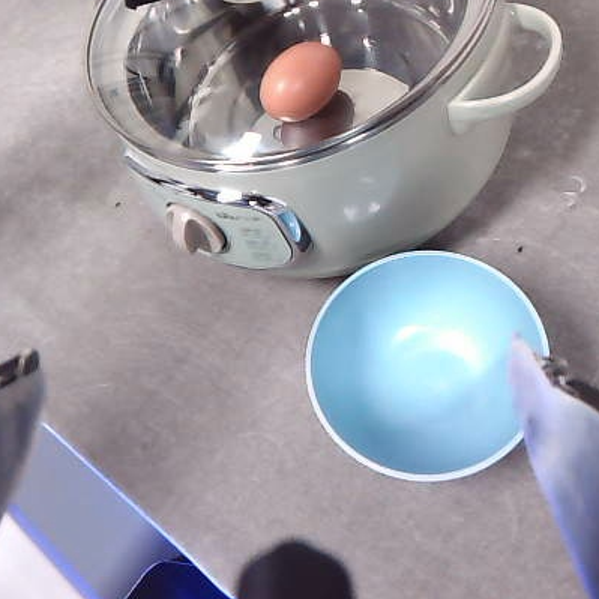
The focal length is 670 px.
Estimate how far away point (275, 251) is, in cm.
37.1
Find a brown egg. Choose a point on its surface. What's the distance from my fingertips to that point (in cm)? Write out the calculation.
Where the fingertips would meet: pixel (283, 368), depth: about 13.4 cm
Brown egg: pixel (299, 81), depth: about 41.8 cm
Ahead = object depth - fingertip depth = 41.8 - 13.4 = 28.4 cm
Right of the fingertips: about 1.0 cm
Down from the fingertips: about -12.3 cm
Total distance = sqrt(ahead^2 + right^2 + down^2) = sqrt(28.4^2 + 1.0^2 + (-12.3)^2) = 31.0 cm
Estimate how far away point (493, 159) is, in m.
0.40
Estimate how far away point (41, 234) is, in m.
0.53
